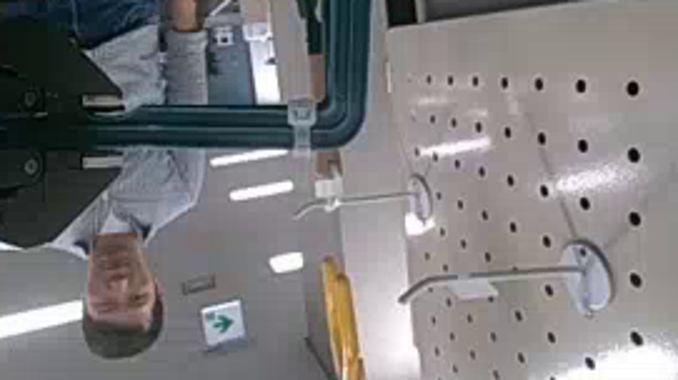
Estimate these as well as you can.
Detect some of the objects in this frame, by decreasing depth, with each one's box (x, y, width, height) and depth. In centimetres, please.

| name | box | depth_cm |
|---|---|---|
| ceiling light | [230, 180, 65, 22] | 381.7 |
| ceiling light | [270, 252, 35, 23] | 347.6 |
| green exit sign | [200, 300, 48, 50] | 320.0 |
| white metal hook | [293, 175, 140, 47] | 43.0 |
| white metal hook | [398, 240, 215, 78] | 26.8 |

